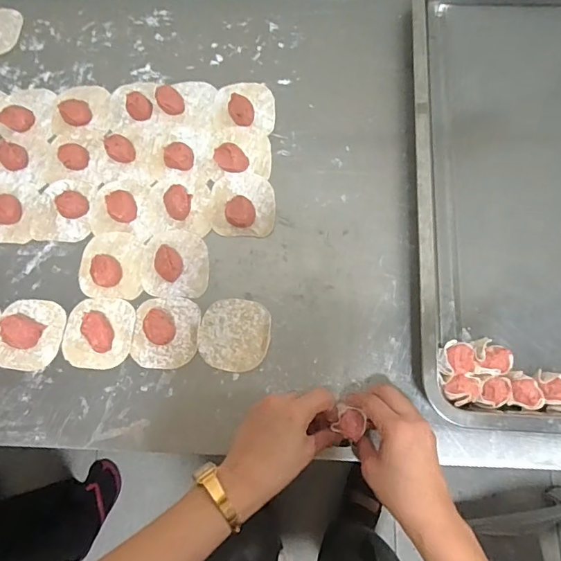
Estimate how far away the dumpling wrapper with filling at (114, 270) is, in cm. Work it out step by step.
Edges: (111, 232), (111, 298)
True size ≈ 7.5 cm
Size in pixels = 298 - 232 = 66 px
Focal length ≈ 450 px
Distance from the camera = focal length · true size / size in pixels = 450 · 7.5 / 66 = 51.1 cm
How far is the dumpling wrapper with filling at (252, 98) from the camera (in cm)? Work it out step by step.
Edges: (212, 109), (275, 109)
True size ≈ 7.9 cm
Size in pixels = 275 - 212 = 63 px
Distance from the camera = focal length · true size / size in pixels = 450 · 7.9 / 63 = 56.4 cm
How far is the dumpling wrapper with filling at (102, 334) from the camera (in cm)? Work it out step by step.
Edges: (63, 333), (133, 333)
True size ≈ 7.6 cm
Size in pixels = 133 - 63 = 70 px
Distance from the camera = focal length · true size / size in pixels = 450 · 7.6 / 70 = 48.9 cm
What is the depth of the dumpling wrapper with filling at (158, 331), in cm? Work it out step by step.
Edges: (166, 298), (166, 370)
True size ≈ 7.7 cm
Size in pixels = 370 - 298 = 72 px
Distance from the camera = focal length · true size / size in pixels = 450 · 7.7 / 72 = 48.1 cm
